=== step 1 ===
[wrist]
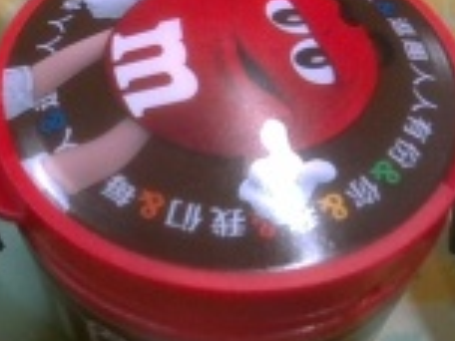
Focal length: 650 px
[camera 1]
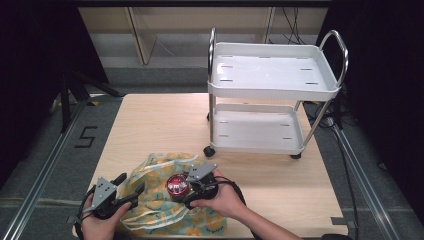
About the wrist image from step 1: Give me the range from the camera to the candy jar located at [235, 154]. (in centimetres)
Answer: 7.6 centimetres or so.
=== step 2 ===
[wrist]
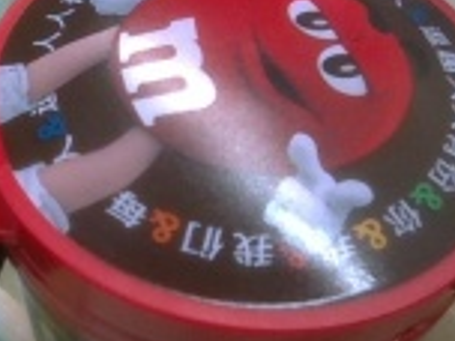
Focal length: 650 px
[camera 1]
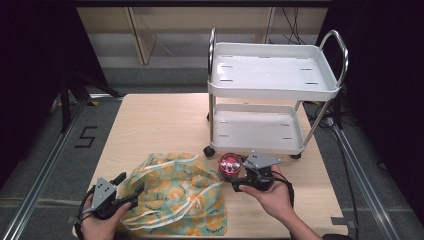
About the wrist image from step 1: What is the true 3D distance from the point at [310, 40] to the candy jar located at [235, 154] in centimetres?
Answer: Straight line: 2.1 centimetres.
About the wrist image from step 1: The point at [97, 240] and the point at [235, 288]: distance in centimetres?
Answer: Estimated: 1.5 centimetres.
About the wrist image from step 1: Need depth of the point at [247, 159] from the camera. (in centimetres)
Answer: Around 7.6 centimetres.
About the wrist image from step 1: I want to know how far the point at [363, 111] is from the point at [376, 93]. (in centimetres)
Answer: approx 0.3 centimetres
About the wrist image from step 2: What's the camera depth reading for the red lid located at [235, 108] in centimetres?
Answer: About 7.6 centimetres.
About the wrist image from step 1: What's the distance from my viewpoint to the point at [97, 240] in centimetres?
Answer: The depth is 6.9 centimetres.
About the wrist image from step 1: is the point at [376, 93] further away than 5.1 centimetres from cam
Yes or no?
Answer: yes
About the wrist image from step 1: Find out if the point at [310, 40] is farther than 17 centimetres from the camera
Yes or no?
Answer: no
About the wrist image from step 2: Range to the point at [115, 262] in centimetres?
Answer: 6.4 centimetres.
